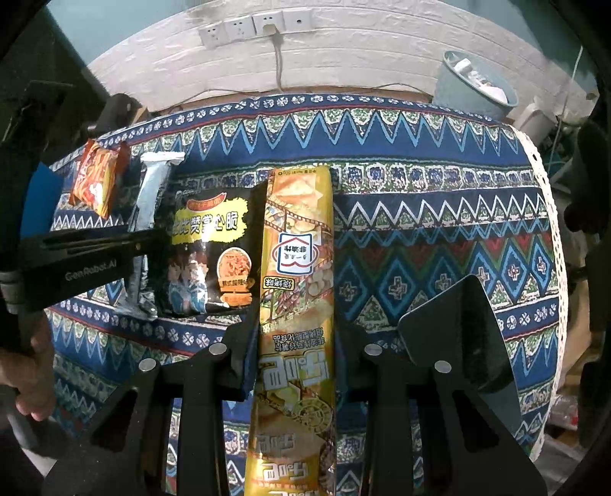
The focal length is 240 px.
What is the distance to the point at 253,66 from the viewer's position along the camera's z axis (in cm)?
59.8

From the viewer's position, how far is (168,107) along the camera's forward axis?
754 mm

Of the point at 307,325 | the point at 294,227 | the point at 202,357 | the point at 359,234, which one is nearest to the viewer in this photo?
the point at 202,357

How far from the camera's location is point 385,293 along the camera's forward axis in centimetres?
16.2

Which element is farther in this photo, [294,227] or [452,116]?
[452,116]

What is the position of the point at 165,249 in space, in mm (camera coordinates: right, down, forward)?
(-116, 3, 187)

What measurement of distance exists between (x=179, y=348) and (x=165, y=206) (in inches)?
5.25

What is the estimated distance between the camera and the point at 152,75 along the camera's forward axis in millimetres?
577

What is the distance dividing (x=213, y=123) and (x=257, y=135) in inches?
2.06

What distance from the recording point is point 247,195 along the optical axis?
0.575 feet

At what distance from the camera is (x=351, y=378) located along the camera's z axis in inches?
2.66

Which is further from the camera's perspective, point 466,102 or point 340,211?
point 466,102

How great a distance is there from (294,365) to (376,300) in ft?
0.298

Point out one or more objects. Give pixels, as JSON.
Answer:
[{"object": "grey-blue bin", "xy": [474, 84]}]

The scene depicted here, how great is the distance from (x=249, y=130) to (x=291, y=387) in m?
0.206

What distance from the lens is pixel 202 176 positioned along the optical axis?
204 mm

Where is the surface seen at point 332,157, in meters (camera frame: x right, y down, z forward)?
(0.031, -0.075, 0.186)

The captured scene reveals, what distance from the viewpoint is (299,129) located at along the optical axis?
0.621 feet
